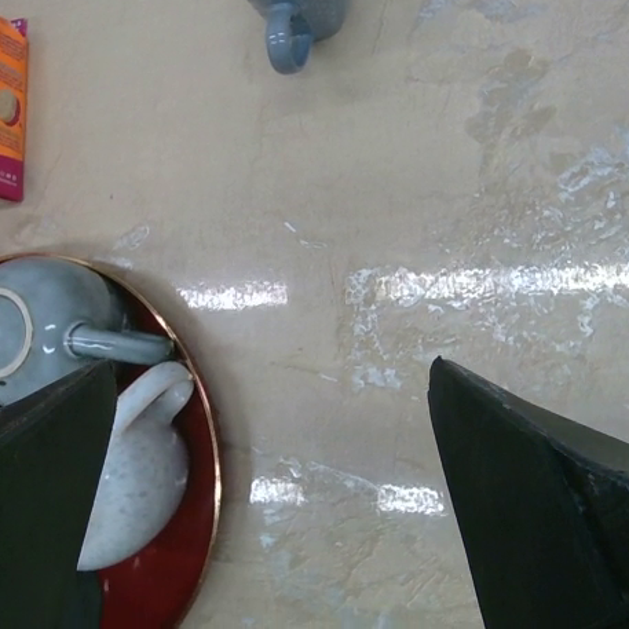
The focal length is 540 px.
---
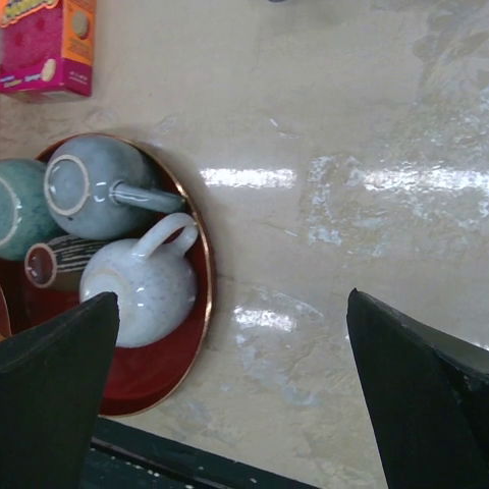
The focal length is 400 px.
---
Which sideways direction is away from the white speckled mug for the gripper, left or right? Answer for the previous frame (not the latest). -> right
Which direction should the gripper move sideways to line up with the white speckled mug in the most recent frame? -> left
